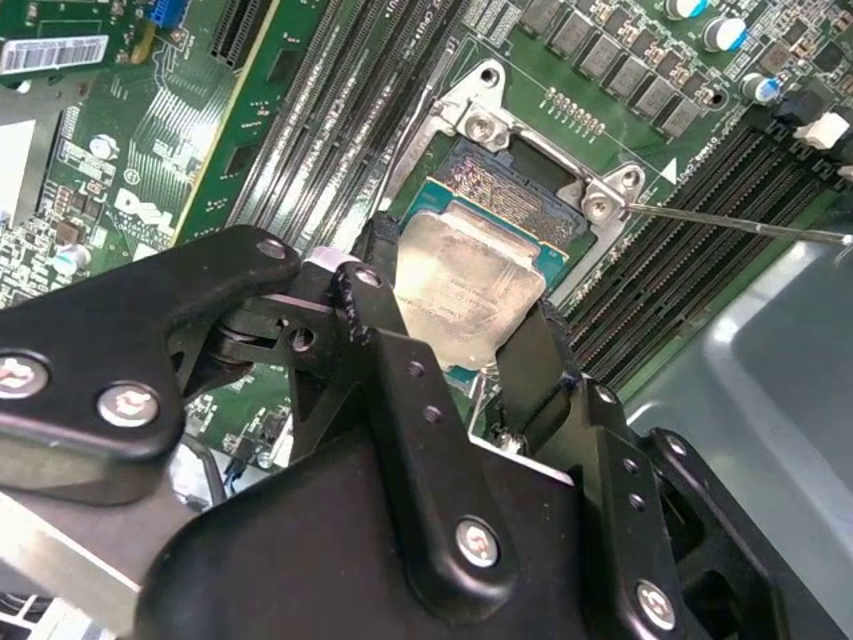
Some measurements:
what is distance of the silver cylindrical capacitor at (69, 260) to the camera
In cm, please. 18.2 centimetres.
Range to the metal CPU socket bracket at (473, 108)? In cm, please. 15.6 centimetres.
